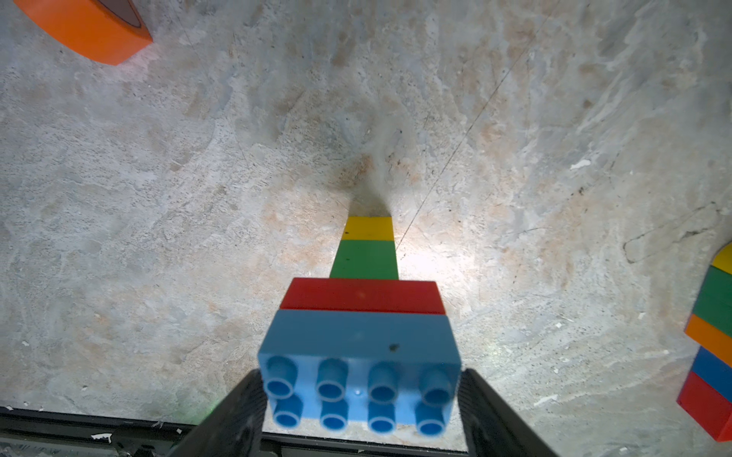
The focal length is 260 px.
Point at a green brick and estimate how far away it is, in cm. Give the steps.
Location: (364, 259)
Edges: (335, 258), (396, 260)
Apparent span = √((396 - 335)² + (260 - 258)²) = 61 px
Physical span ≈ 3.2 cm
Distance from the camera = focal length × physical span / apparent span = 260 × 3.2 / 61 = 13.6 cm
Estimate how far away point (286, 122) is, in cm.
16.5
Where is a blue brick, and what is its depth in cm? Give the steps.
Location: (392, 353)
Edges: (261, 367), (458, 375)
Apparent span = √((458 - 261)² + (375 - 367)²) = 197 px
Physical span ≈ 6.1 cm
Distance from the camera = focal length × physical span / apparent span = 260 × 6.1 / 197 = 8.1 cm
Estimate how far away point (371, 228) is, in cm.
16.7
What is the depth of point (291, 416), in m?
0.09
